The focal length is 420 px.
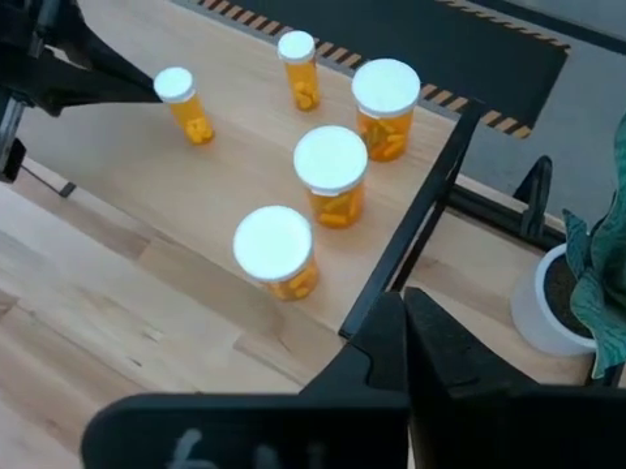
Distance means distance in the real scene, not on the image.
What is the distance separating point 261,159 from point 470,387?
0.306 meters

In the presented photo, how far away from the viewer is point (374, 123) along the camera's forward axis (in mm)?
288

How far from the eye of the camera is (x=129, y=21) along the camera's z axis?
1.395ft

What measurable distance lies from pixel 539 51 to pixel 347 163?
1.689m

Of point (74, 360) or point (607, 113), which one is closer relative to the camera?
point (74, 360)

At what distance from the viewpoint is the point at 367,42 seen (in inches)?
65.86

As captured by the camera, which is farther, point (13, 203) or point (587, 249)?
point (13, 203)

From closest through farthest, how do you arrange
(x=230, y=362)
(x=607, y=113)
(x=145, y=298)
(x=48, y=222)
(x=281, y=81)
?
(x=281, y=81) < (x=230, y=362) < (x=145, y=298) < (x=48, y=222) < (x=607, y=113)

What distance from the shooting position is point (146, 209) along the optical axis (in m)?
0.341

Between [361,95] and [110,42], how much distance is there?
27.7 cm

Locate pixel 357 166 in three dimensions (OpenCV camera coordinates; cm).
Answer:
(2.8, -4.1, 25.5)

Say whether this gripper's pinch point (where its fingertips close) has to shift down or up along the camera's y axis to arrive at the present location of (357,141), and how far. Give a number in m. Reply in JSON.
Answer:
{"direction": "up", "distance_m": 0.077}

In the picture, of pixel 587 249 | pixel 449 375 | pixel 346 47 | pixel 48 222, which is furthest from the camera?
pixel 346 47

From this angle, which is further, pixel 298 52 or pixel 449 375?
pixel 298 52

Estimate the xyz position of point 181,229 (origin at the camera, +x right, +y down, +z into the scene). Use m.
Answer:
(-0.098, -0.003, 0.330)

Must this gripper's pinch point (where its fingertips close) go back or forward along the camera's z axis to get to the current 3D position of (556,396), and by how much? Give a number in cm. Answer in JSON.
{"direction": "back", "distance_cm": 7.3}

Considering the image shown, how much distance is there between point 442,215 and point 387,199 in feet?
0.575

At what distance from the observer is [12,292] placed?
0.492m

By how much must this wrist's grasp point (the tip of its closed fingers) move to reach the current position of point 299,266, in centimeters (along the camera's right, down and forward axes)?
(-2.9, -0.1, 13.0)

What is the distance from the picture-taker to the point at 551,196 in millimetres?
1319

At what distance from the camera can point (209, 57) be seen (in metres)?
0.396

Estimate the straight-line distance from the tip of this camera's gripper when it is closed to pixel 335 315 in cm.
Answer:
18.5

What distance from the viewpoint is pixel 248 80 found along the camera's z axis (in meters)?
0.380

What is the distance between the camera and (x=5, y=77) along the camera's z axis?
28.1 centimetres

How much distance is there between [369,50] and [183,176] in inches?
59.46

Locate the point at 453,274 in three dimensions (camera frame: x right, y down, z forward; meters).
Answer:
(0.150, 0.042, 0.439)

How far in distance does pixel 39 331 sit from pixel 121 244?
0.391 feet
